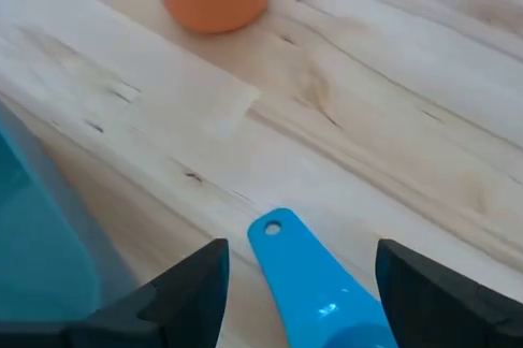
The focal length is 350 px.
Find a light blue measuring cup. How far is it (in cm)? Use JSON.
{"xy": [323, 306], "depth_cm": 16.6}
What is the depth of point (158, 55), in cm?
24.5
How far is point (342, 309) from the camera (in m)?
0.164
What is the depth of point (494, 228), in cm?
19.7
